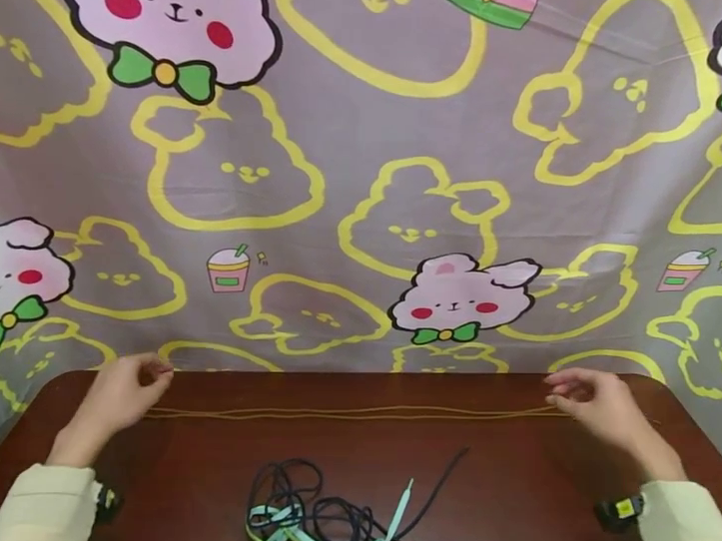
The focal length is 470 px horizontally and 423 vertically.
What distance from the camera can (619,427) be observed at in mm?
520

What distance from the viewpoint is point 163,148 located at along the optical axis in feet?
1.67

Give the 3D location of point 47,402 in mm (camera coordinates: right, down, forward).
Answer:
(-478, 223, 702)

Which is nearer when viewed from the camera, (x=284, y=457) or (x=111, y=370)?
(x=111, y=370)

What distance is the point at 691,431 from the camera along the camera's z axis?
68.0 centimetres

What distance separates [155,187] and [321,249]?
207 mm

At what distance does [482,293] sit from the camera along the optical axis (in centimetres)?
64.1

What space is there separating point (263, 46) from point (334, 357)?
49.9 centimetres

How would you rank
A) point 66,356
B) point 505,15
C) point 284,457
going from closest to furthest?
point 505,15
point 284,457
point 66,356

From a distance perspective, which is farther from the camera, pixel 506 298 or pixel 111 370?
pixel 506 298

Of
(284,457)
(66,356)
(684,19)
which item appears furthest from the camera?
(66,356)

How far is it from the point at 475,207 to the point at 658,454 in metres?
0.35

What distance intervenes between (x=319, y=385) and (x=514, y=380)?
1.088 feet

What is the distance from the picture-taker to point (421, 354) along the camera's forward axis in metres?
0.74

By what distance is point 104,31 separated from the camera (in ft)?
1.44

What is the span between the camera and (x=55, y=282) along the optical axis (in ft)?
2.13

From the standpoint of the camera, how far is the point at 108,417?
490 millimetres

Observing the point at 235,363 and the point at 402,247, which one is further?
the point at 235,363

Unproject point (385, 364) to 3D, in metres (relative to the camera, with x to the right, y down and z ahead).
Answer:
(0.039, 0.170, 0.763)

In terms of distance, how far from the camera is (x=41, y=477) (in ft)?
1.42

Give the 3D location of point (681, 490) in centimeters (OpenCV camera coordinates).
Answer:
(30.3, 23.1, 44.9)

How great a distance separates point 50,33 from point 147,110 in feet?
0.34

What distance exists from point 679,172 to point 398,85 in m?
0.36
